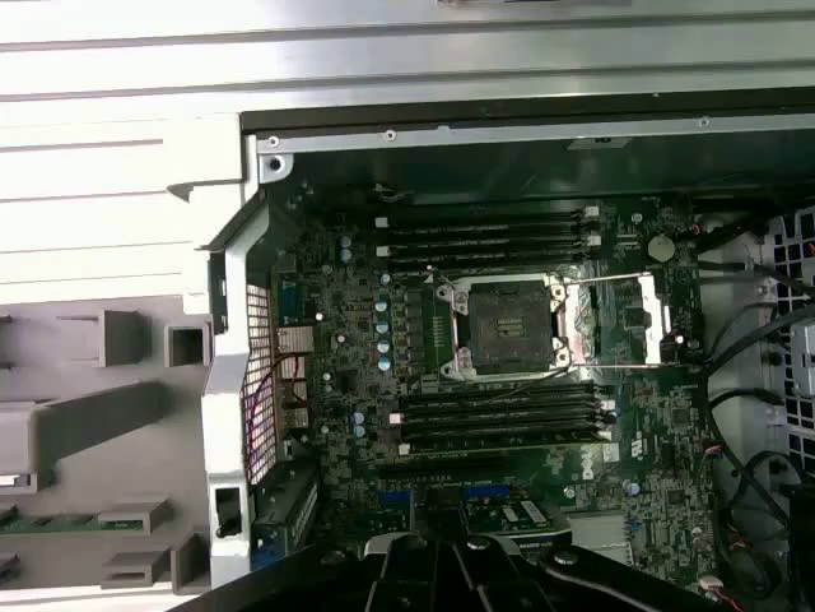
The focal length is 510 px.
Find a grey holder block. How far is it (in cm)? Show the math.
Position in the image: (131, 570)
Edge pixels: (134, 552), (135, 586)
Size in the image = sqrt((135 - 134)^2 + (586 - 552)^2) = 34 px
Physical size: about 2.3 cm
Distance = focal length * physical size / size in the image = 510 * 2.3 / 34 = 34.5 cm
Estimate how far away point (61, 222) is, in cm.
38.1
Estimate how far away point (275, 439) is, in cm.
32.3
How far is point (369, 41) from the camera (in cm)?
38.7
